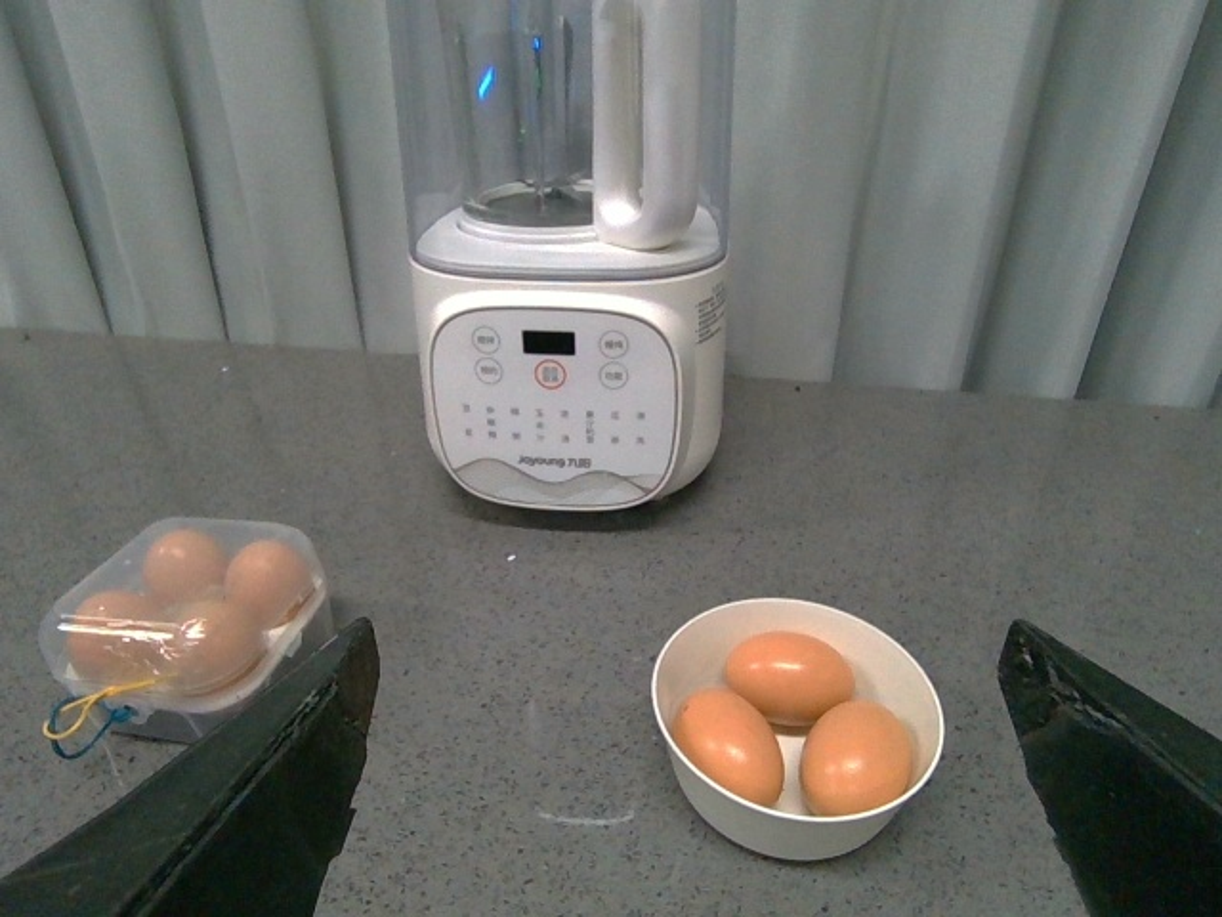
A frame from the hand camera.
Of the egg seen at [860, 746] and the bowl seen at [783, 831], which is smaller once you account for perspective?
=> the egg
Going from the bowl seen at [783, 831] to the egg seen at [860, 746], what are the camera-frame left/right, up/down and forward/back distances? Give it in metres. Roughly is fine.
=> 0.04 m to the right, 0.03 m up, 0.02 m forward
